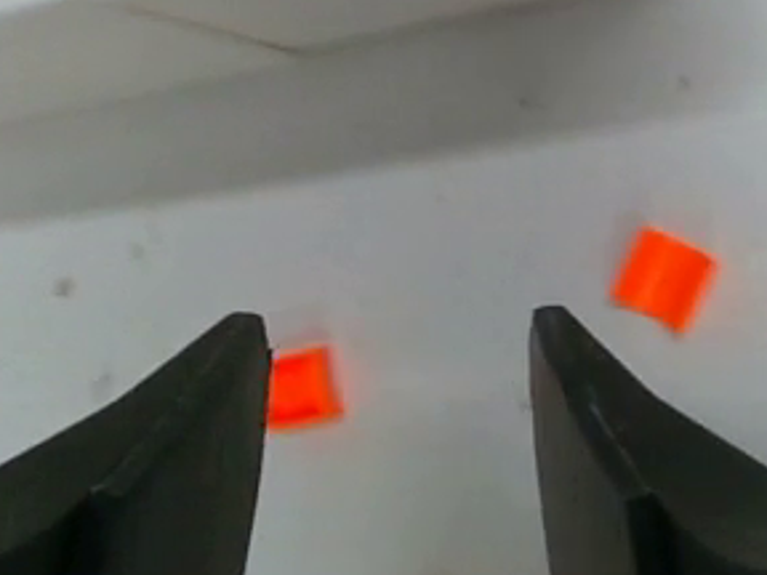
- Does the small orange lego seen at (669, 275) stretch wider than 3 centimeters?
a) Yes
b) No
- b
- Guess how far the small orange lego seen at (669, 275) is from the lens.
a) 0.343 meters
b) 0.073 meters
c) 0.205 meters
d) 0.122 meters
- c
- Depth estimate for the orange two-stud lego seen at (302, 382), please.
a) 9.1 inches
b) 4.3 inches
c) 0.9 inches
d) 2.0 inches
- a
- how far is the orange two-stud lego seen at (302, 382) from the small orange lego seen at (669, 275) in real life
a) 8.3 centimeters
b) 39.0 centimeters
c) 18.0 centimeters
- a
